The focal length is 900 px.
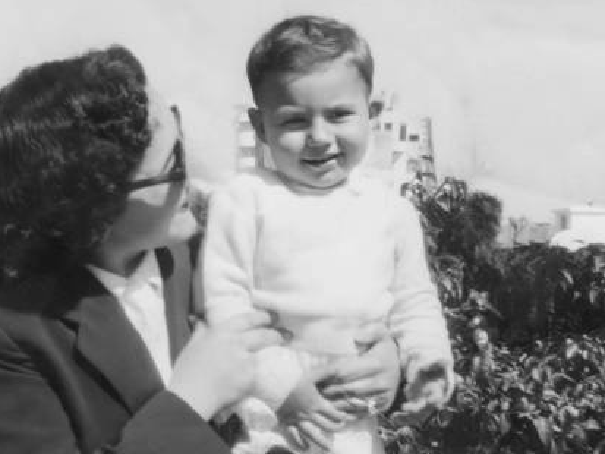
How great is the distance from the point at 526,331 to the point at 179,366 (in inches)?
70.5

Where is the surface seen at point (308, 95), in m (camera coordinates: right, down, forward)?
(0.01, -0.25, 1.76)

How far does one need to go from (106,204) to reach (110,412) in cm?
33

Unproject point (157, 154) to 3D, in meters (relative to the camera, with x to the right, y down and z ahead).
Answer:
(-0.23, -0.12, 1.44)

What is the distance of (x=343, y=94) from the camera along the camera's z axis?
1775mm

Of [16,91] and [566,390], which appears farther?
[566,390]

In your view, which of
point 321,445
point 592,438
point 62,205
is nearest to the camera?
point 62,205

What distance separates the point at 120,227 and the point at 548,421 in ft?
5.30

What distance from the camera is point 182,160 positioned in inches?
58.4

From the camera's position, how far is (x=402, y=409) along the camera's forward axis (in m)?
1.80

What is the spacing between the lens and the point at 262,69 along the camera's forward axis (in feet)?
5.92

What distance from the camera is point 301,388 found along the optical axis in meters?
1.66

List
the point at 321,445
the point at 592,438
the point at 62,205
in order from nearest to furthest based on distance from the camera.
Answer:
the point at 62,205 < the point at 321,445 < the point at 592,438

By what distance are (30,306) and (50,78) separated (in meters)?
0.36

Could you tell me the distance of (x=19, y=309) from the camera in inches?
54.7

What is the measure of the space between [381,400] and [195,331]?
1.41ft

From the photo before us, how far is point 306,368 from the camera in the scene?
1697mm

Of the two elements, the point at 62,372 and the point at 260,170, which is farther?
the point at 260,170

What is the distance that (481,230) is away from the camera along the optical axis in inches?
113

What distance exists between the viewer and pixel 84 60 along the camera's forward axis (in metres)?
1.43

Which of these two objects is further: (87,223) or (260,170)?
(260,170)

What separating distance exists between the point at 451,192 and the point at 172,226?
1516 millimetres

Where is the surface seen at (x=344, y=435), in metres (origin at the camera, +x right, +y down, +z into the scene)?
(0.08, 0.41, 1.75)
